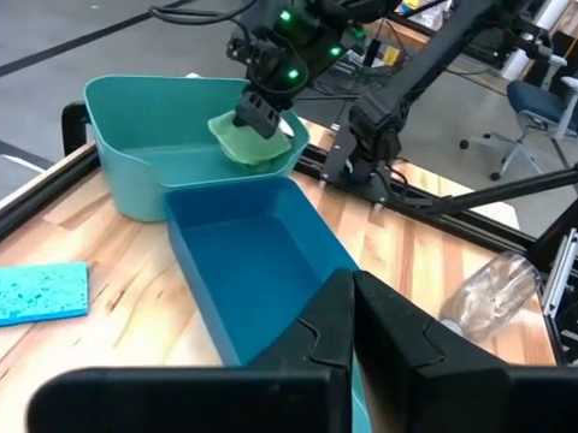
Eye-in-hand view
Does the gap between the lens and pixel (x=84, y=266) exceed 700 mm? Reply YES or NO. NO
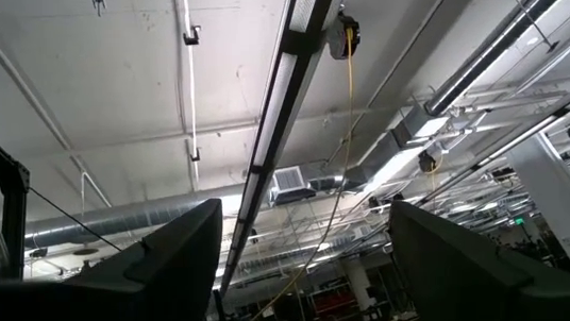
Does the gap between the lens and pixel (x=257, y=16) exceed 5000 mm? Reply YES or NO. NO
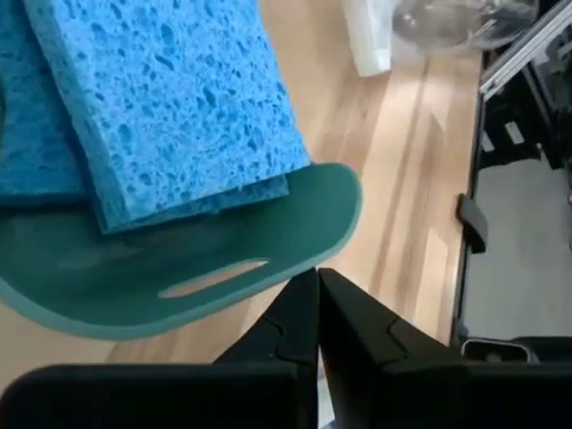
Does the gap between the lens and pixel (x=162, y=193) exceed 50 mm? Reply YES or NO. YES
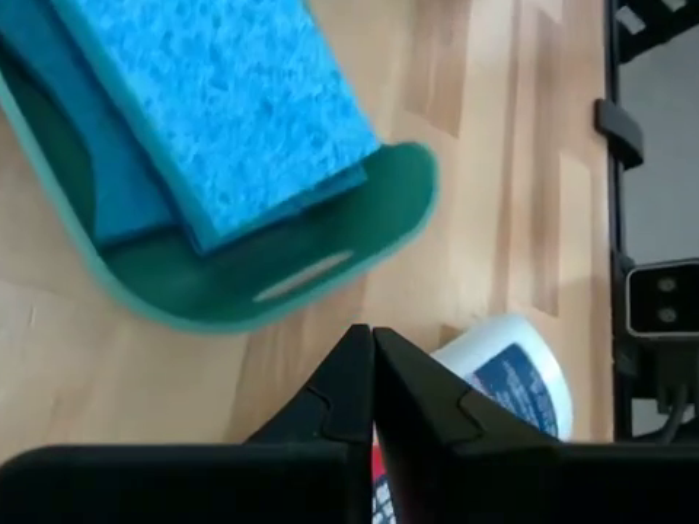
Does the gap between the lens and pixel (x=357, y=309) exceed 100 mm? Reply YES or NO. YES
